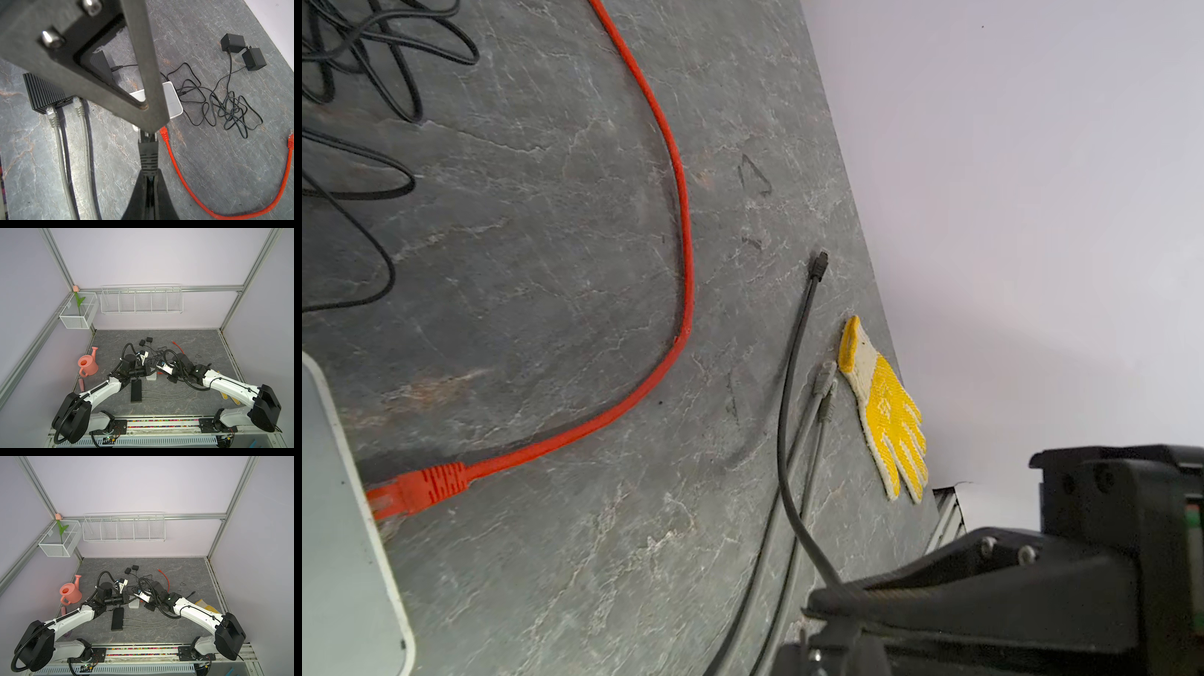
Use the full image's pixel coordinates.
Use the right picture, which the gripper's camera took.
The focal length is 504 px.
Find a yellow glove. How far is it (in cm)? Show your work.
Position in the image: (889, 411)
Edges: (851, 317), (920, 502)
Apparent size = √((920 − 851)² + (502 − 317)²) = 197 px
Physical size ≈ 23.3 cm
Distance from the camera = focal length × physical size ÷ apparent size = 504 × 23.3 ÷ 197 = 59.6 cm
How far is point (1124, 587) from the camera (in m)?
0.121
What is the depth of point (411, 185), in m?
0.203
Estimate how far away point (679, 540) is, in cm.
28.6
